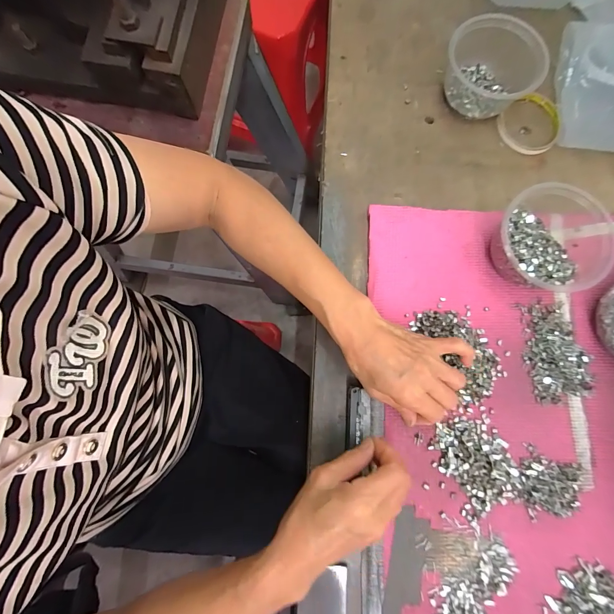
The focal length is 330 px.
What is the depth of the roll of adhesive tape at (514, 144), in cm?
43.5
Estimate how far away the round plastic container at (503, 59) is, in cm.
41.6
